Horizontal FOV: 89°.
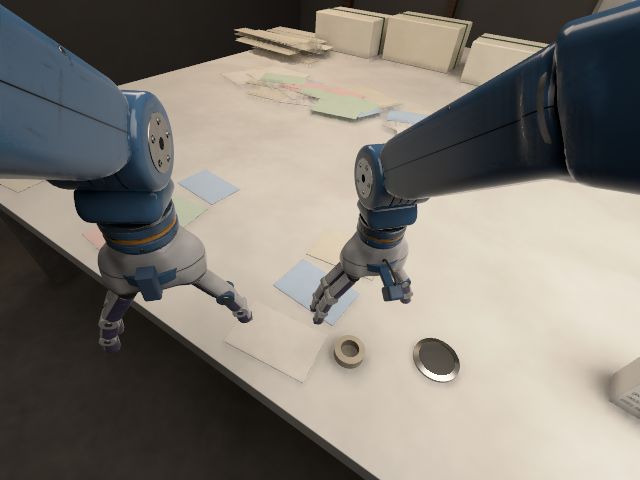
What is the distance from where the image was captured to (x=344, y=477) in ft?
3.614

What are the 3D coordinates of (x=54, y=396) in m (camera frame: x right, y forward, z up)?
(-1.010, 1.230, -0.595)

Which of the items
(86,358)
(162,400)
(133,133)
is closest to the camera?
(133,133)

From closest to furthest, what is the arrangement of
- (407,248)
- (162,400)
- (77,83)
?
1. (77,83)
2. (407,248)
3. (162,400)

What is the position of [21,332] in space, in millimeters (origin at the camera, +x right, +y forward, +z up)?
(-1300, 1408, -403)

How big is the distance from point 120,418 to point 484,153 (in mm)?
1481

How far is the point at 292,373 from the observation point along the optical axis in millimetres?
600

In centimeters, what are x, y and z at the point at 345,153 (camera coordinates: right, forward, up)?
(9.7, 123.2, 33.0)

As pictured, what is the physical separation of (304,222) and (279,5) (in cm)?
398.5

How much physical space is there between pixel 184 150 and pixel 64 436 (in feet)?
3.595

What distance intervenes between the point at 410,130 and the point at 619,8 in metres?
0.145

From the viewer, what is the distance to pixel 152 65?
2834 mm

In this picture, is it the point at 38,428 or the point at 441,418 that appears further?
the point at 38,428

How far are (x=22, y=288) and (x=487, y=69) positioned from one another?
8.919ft

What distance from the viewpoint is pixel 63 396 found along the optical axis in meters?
1.232

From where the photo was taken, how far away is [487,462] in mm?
518

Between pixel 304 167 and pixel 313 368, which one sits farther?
pixel 304 167

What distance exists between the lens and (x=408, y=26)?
6.720 ft

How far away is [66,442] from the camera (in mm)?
1125

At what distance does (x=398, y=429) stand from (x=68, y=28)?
10.165ft

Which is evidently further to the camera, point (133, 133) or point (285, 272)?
point (285, 272)

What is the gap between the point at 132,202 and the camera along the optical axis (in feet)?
0.787

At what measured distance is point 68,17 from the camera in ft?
7.279
